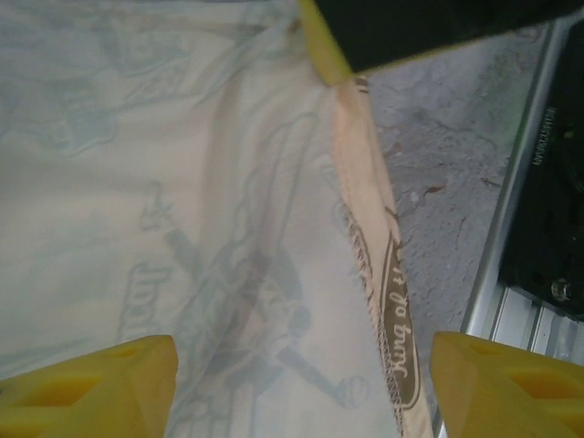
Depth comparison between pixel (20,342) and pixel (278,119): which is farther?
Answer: pixel (278,119)
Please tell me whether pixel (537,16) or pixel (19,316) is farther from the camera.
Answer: pixel (19,316)
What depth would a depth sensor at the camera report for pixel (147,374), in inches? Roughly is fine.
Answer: ~3 inches
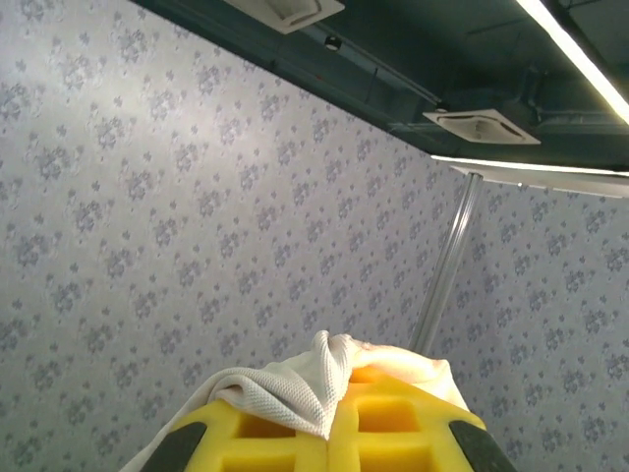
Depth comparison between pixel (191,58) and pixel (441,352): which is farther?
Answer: pixel (441,352)
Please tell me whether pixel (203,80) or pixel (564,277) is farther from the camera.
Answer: pixel (564,277)
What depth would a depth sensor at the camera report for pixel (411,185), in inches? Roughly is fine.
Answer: ~36 inches
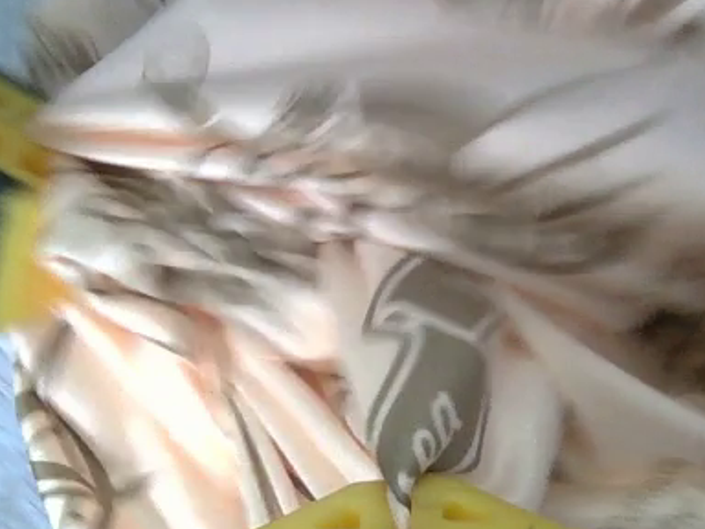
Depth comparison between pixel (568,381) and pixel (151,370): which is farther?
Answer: pixel (151,370)
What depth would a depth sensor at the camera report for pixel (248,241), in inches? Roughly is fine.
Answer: ~5 inches
